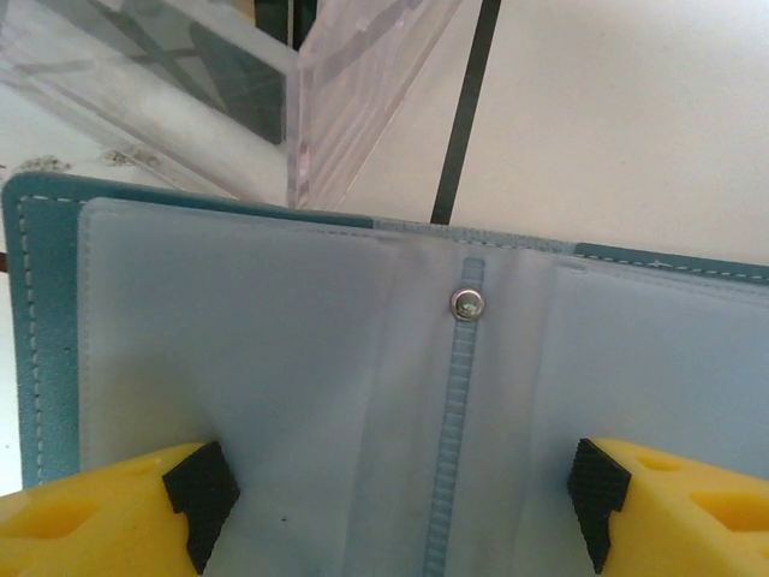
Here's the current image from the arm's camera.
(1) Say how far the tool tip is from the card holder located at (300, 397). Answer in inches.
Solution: It measures 0.9 in.
